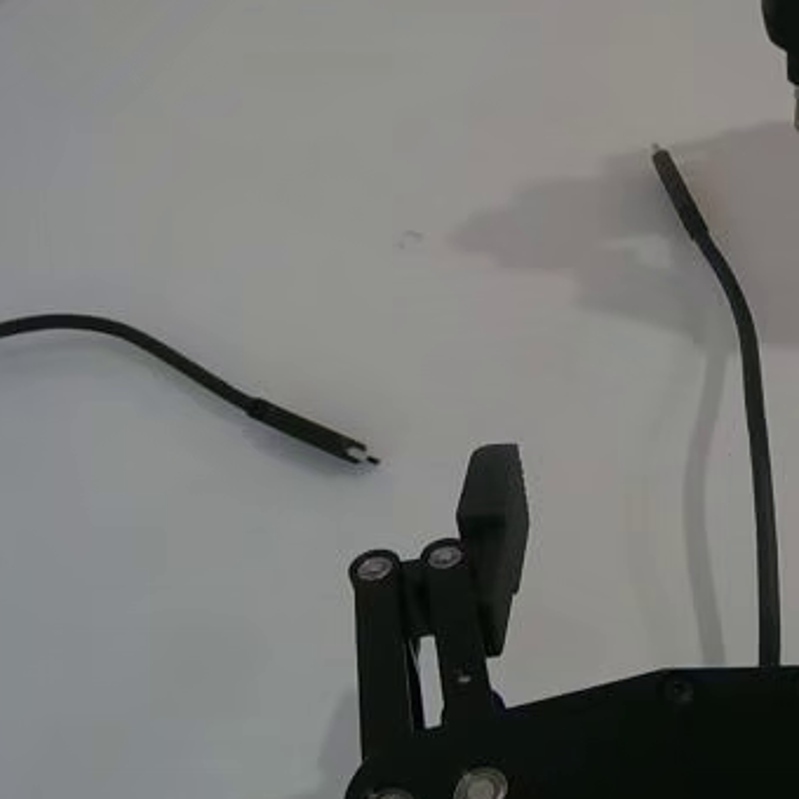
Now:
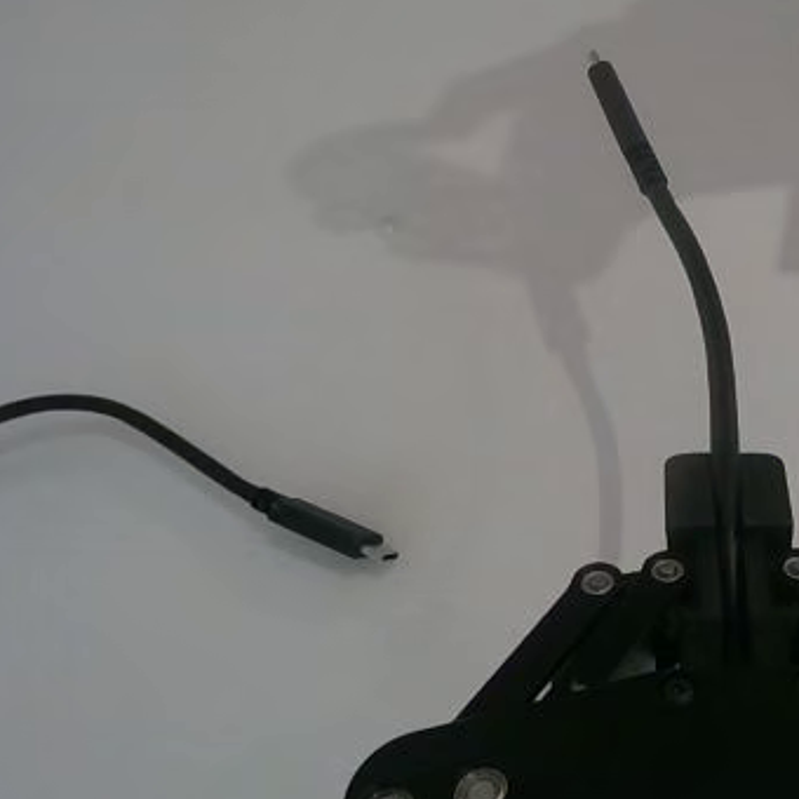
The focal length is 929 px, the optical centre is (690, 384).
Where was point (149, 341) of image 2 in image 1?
[163, 281]
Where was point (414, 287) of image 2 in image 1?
[429, 272]
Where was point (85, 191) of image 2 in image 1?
[128, 139]
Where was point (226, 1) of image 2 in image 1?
out of view
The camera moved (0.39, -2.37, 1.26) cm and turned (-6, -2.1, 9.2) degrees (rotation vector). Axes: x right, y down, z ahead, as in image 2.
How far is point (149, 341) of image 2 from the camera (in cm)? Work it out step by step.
Match in image 1: (163, 281)
Lens distortion: small
With the camera's turn undone = (163, 281) rotated by (6, 2.1, -9.2) degrees = (184, 268)
Shift in y = 268 - 341 = -73 px
Pixels from centre = 268 - 384 = -116 px
Depth = (focal length * move down - pixels from centre * move ahead) / shift = (929 * (-2.37) - (-116) * 1.26) / (-73) = (-2201.73 - (-146.16)) / (-73) = -2055.57 / (-73) = 28.2 cm
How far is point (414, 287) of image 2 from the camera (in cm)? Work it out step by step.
Match in image 1: (429, 272)
Lens distortion: small
With the camera's turn undone = (429, 272) rotated by (6, 2.1, -9.2) degrees = (439, 215)
Shift in y = 215 - 287 = -72 px
Pixels from centre = 215 - 384 = -169 px
Depth = (focal length * move down - pixels from centre * move ahead) / shift = (929 * (-2.37) - (-169) * 1.26) / (-72) = (-2201.73 - (-212.94)) / (-72) = -1988.79 / (-72) = 27.6 cm
